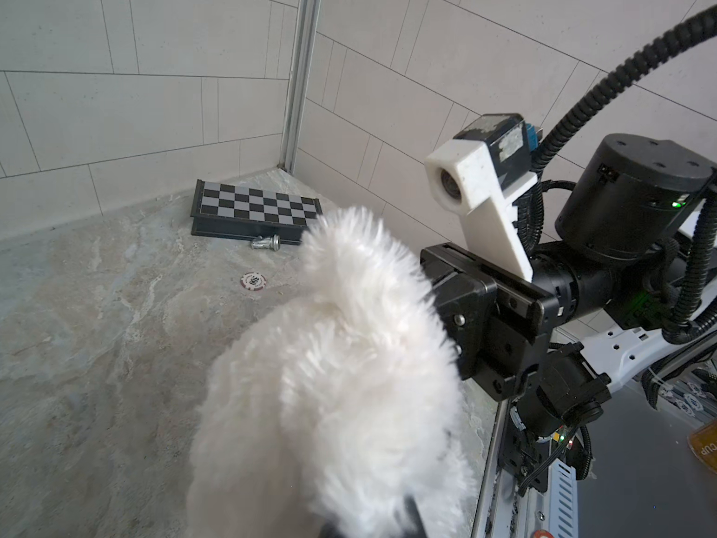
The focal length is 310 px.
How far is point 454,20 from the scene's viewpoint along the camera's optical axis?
611 millimetres

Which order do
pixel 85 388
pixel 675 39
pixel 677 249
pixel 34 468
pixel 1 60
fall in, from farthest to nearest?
pixel 1 60 → pixel 85 388 → pixel 34 468 → pixel 677 249 → pixel 675 39

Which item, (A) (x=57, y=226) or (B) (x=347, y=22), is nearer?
(A) (x=57, y=226)

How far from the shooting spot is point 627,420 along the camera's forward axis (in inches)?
21.91

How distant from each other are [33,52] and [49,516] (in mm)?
503

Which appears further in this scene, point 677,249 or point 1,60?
point 1,60

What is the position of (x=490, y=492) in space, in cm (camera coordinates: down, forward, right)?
(27.9, 39.4, 17.7)

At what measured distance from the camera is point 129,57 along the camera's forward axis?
20.19 inches

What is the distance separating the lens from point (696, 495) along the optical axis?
479 mm

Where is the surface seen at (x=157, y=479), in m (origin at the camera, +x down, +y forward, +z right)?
(0.200, 0.313, -0.202)

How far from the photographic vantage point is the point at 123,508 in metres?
0.290

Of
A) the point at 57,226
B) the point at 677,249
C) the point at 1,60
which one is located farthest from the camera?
the point at 57,226

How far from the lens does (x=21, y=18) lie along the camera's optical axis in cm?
40.6

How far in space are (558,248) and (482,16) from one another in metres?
0.559

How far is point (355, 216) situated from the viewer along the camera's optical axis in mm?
101

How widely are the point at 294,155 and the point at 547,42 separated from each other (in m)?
0.628

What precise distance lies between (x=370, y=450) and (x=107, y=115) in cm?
66.0

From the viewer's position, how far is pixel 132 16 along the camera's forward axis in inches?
19.36

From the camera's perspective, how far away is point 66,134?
0.492 meters

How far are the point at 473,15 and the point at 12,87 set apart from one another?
70.5cm

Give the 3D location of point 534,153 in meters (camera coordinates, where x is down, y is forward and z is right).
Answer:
(-0.060, 0.174, 0.099)

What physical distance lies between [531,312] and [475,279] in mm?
35

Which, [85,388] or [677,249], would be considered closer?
[677,249]
